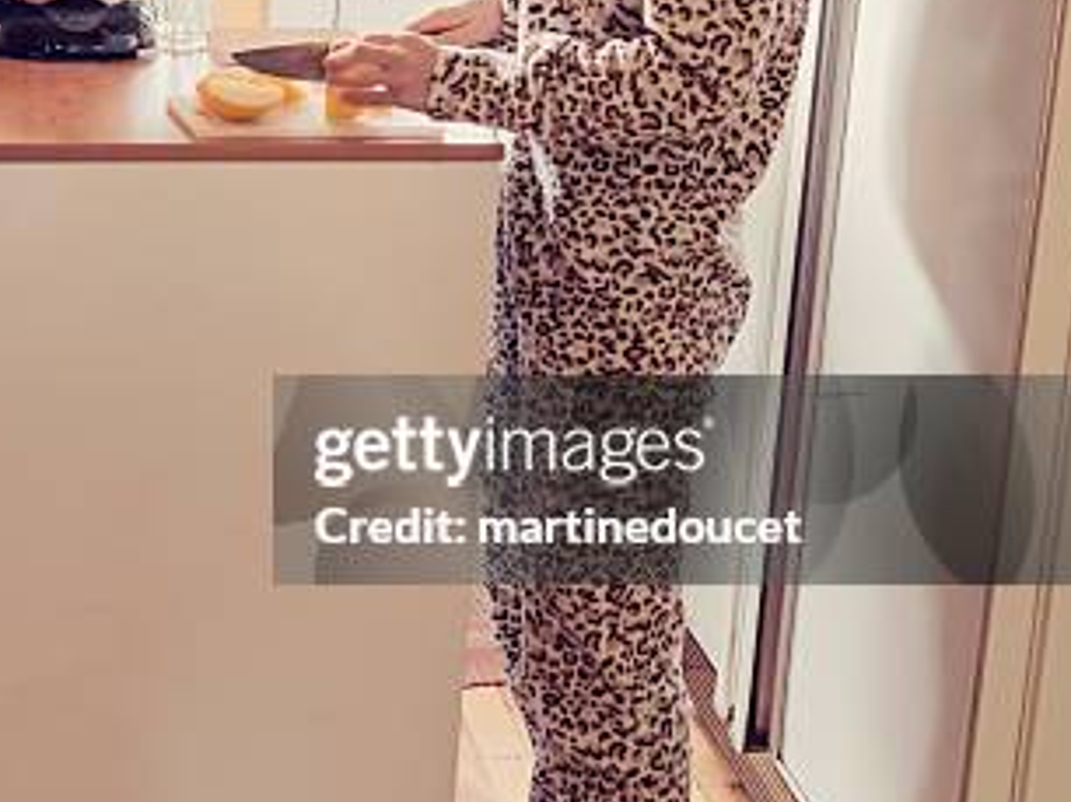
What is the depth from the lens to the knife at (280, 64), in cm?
202.1
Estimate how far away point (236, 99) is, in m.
1.802
